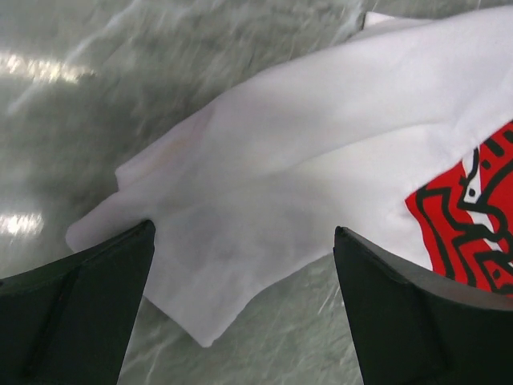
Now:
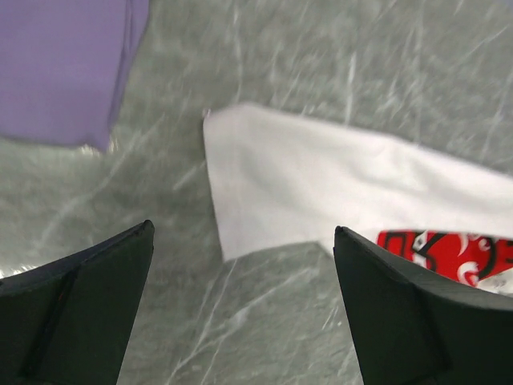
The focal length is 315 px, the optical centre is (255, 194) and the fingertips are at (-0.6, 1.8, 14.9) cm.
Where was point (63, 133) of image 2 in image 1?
out of view
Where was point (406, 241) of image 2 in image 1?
[451, 196]
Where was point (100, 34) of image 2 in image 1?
out of view
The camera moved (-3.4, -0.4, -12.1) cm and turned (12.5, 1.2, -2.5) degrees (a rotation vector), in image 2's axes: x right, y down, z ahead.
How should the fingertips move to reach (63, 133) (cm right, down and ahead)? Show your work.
In image 1: out of view, so can't triangulate
Estimated depth ~ 19.4 cm
Right of the camera ~ -12.0 cm
Down from the camera ~ -3.8 cm
From the fingertips = (right, down, depth) - fingertips = (-12.0, -3.8, 19.4) - (-0.6, 1.8, 14.9) = (-11.4, -5.6, 4.5) cm
If I closed now, would that point be between the fingertips? no
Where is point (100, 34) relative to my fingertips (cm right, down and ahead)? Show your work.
In image 1: out of view, so can't triangulate
Estimated depth ~ 19.1 cm
Right of the camera = (x - centre x) * depth / focal length = (100 - 255) * 19.1 / 315 = -9.4 cm
Down from the camera = (y - centre y) * depth / focal length = (34 - 194) * 19.1 / 315 = -9.7 cm
From the fingertips = (right, down, depth) - fingertips = (-9.4, -9.7, 19.1) - (-0.6, 1.8, 14.9) = (-8.8, -11.5, 4.2) cm
If I closed now, would that point be between the fingertips? no
